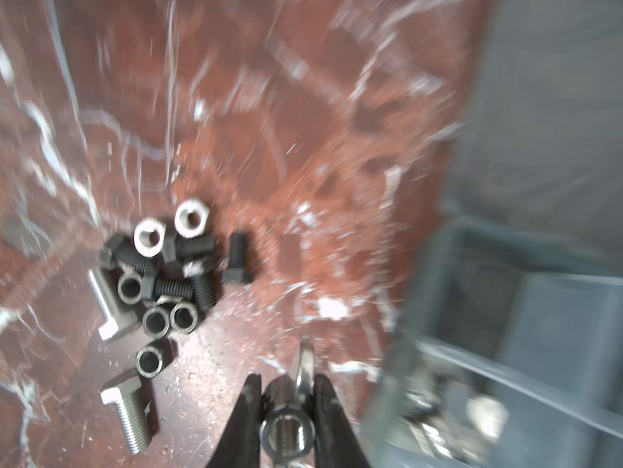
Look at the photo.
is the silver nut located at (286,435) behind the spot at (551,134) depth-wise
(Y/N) N
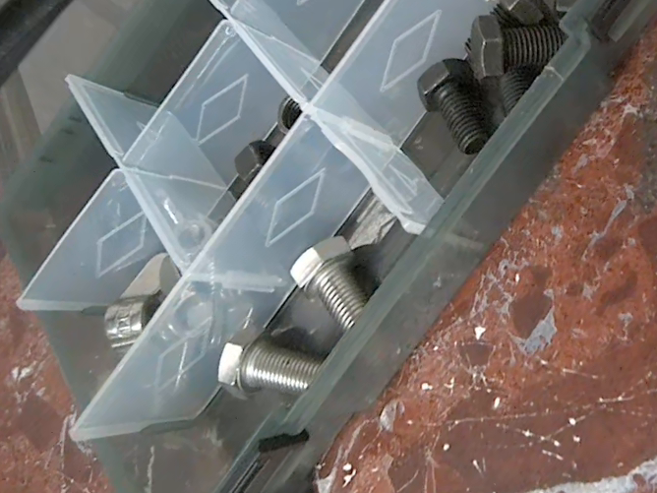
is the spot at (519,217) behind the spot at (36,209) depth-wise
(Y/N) N
